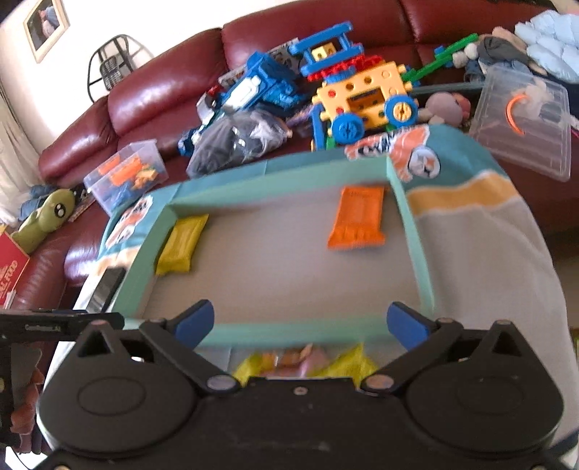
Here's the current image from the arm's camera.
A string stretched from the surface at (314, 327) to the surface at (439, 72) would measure 0.916 metres.
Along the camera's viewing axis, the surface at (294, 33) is 0.757 metres out.
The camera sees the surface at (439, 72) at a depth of 0.685 metres.
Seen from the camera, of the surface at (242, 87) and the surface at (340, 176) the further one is the surface at (242, 87).
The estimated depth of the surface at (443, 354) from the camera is 0.065 metres.
